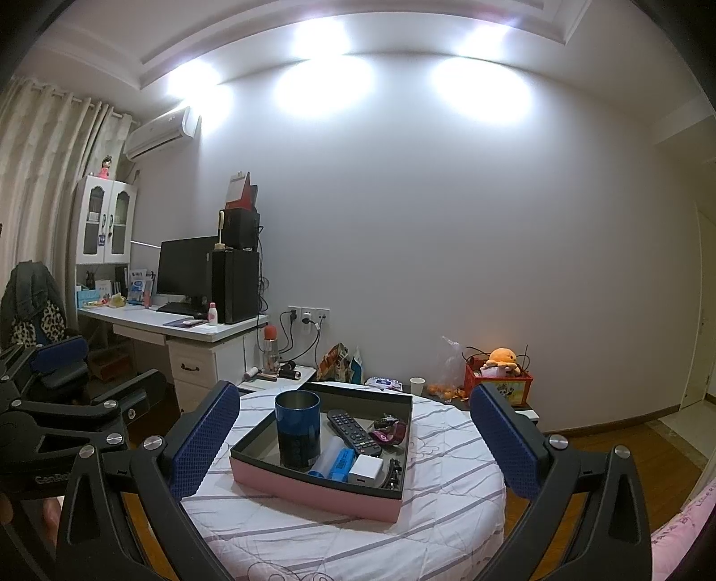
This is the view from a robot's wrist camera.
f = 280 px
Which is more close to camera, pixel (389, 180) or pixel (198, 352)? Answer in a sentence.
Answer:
It looks like pixel (198, 352) is nearer.
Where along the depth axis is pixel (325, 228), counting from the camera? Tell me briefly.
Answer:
Roughly 1.46 m.
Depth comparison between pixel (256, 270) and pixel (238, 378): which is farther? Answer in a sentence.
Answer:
Pixel (256, 270) is more distant.
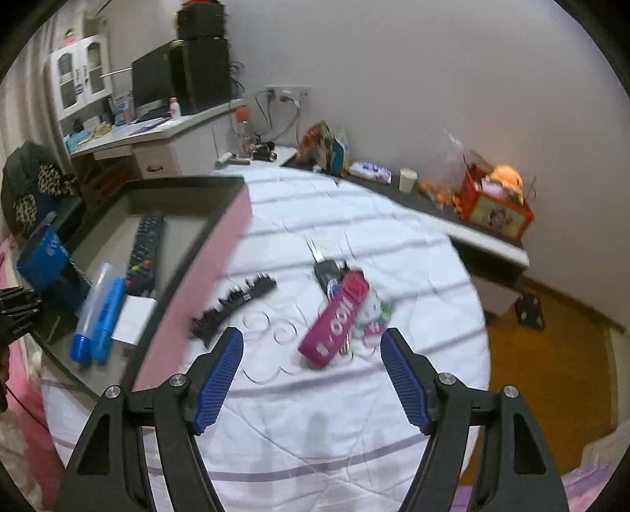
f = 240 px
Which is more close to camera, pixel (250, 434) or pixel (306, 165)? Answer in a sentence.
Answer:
It looks like pixel (250, 434) is nearer.
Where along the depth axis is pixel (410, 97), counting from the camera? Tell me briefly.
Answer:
Roughly 0.76 m.
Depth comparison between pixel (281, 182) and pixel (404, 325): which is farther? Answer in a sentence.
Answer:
Pixel (281, 182) is more distant.
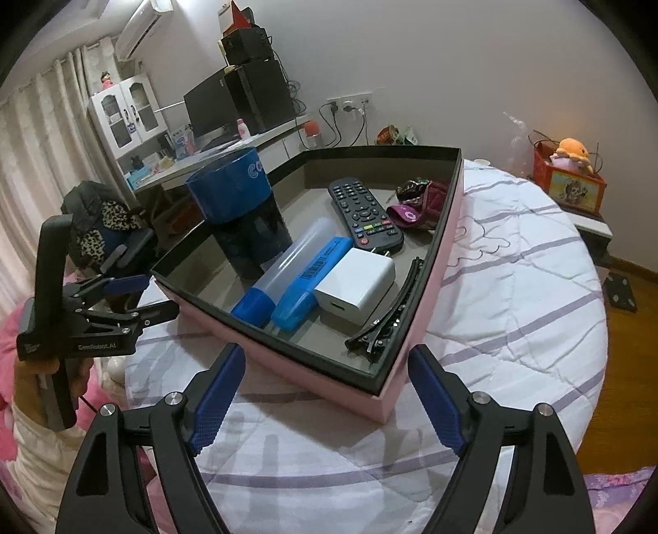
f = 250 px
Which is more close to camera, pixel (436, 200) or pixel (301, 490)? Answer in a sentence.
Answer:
It looks like pixel (301, 490) is nearer.
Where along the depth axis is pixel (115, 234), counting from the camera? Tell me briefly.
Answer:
Roughly 1.45 m.
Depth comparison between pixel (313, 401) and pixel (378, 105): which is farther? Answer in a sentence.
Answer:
Pixel (378, 105) is more distant.
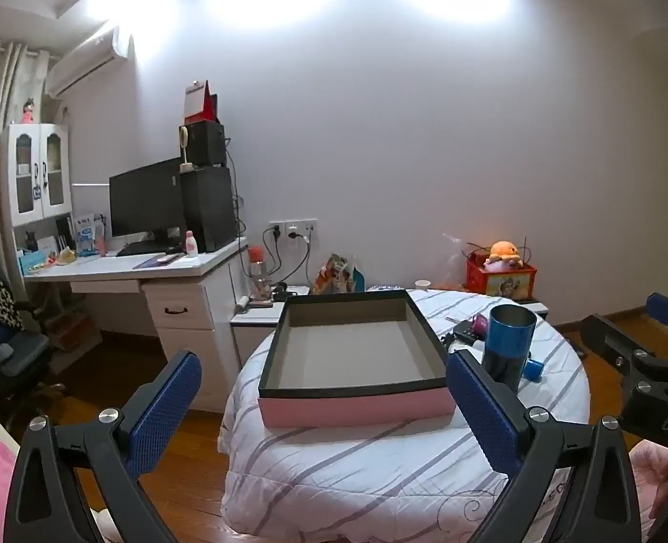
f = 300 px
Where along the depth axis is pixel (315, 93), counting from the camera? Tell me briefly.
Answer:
Roughly 1.26 m.
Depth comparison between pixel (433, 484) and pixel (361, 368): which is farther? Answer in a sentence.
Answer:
Pixel (361, 368) is more distant.
